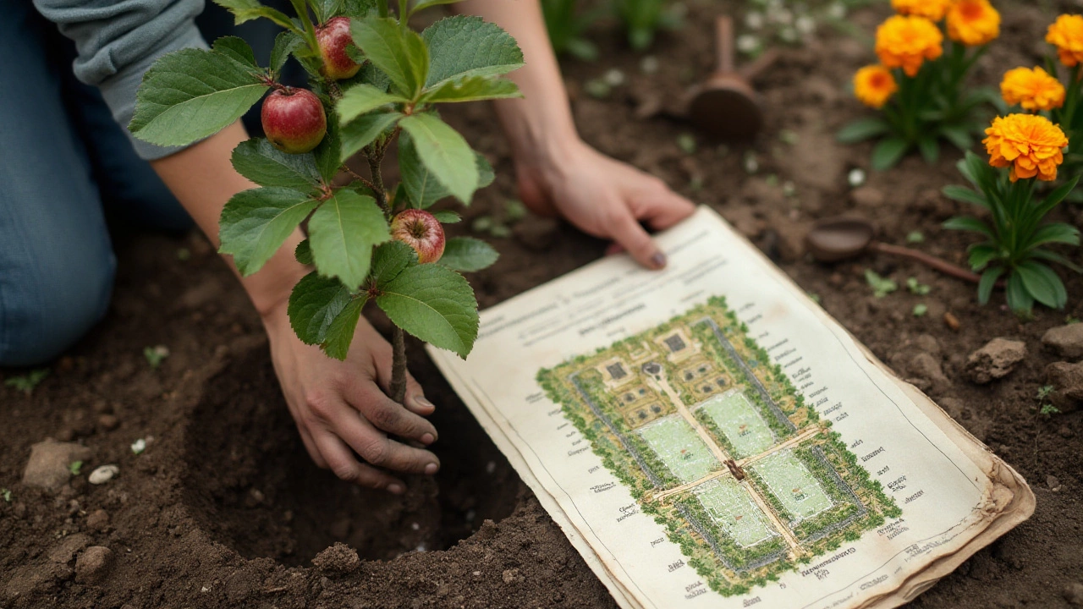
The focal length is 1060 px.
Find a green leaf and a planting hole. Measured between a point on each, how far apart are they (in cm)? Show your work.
Green leaf: pixel (193, 96), depth ~ 61.4 cm
Planting hole: pixel (306, 496), depth ~ 85.0 cm
Difference in the image plane ~ 27.5 cm
Depth difference = 85.0 - 61.4 = 23.6 cm
Total distance = sqrt(difference in the image plane**2 + depth difference**2) = sqrt(27.5**2 + 23.6**2) = 36.2 cm
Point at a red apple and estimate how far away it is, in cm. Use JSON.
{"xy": [294, 119], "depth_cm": 61.2}
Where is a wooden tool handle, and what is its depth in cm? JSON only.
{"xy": [925, 260], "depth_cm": 89.0}
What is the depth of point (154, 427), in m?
0.846
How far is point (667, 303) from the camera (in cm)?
87.4
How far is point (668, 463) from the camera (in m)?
0.773
